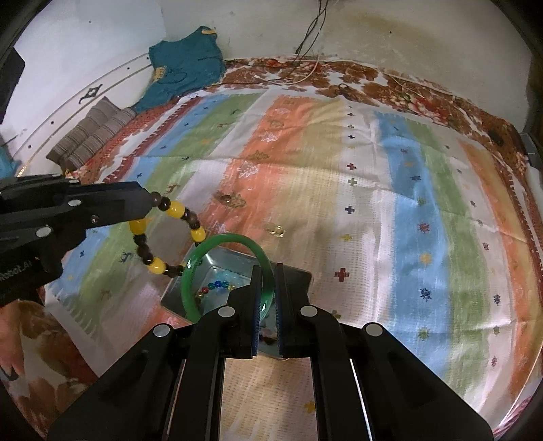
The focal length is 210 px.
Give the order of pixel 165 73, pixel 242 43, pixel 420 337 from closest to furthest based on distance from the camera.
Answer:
pixel 420 337 < pixel 165 73 < pixel 242 43

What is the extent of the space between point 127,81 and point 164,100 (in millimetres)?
346

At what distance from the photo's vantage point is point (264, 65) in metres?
0.77

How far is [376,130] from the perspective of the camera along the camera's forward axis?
45.8 centimetres

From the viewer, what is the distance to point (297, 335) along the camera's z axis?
6.8cm

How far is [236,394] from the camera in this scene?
16.9 cm

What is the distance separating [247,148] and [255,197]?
146 millimetres

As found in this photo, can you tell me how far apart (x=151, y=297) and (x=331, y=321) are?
26.4cm

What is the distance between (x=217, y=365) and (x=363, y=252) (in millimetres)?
260

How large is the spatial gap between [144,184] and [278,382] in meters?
0.44

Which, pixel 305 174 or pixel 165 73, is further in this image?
pixel 165 73

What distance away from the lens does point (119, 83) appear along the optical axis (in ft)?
2.14

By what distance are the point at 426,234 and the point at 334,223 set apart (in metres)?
0.17

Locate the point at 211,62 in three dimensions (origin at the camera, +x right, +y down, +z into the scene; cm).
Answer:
(-28.0, -75.9, 74.8)

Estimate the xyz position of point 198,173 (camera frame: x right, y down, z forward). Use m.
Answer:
(-0.144, -0.097, 0.389)

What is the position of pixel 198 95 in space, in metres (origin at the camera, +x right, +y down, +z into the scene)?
(-0.287, -0.499, 0.677)

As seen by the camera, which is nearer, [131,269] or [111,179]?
[131,269]

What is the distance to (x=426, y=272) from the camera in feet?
0.80

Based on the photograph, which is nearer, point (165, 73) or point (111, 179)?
point (111, 179)

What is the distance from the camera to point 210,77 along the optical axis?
0.73 meters

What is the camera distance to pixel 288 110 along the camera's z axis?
20.75 inches

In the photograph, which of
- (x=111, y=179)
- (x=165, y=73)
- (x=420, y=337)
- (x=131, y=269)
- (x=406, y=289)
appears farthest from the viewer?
(x=165, y=73)

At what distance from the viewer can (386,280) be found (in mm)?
248
